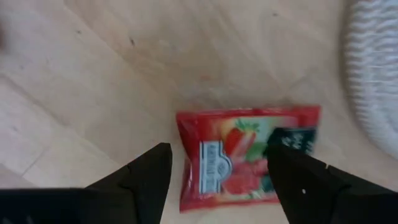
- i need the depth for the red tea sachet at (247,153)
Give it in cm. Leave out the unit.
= 11.2
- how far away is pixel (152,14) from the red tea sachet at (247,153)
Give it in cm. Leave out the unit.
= 8.6
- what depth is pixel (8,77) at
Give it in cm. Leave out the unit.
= 9.5
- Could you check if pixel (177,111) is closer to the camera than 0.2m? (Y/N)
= Y
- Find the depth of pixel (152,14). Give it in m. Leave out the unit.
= 0.088
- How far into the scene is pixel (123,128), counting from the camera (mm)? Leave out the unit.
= 109
